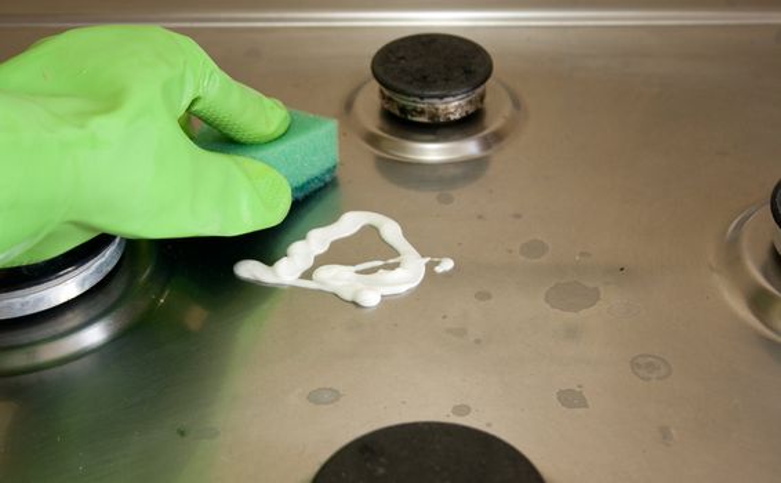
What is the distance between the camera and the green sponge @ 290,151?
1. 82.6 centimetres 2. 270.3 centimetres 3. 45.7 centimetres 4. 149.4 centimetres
1.
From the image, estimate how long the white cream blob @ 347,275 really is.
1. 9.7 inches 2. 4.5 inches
2.
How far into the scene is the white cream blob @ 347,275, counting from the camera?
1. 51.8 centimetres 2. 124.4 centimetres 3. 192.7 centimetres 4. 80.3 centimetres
4.
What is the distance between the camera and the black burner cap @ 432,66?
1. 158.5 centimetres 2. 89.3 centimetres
2.
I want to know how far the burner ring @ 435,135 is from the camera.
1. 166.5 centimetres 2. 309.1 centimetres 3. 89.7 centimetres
3.
